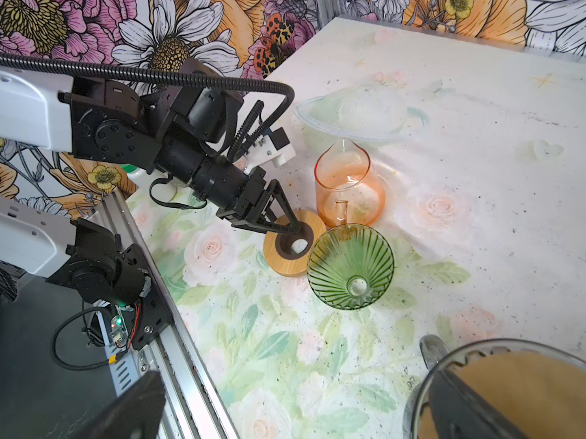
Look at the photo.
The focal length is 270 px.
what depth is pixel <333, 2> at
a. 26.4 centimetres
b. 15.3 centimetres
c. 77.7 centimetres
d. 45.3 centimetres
c
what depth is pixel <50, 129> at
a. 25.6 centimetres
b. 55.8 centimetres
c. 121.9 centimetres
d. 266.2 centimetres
a
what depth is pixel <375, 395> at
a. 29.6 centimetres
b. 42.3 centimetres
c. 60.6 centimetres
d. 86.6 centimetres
a
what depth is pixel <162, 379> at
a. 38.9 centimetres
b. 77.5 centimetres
a
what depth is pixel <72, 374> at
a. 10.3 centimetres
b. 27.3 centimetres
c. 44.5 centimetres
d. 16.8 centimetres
c
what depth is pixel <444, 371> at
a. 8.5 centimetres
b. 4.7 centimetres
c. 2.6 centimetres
a
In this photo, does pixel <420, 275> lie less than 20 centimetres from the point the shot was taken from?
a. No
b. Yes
a
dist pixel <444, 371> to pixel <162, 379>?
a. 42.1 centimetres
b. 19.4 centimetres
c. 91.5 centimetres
a
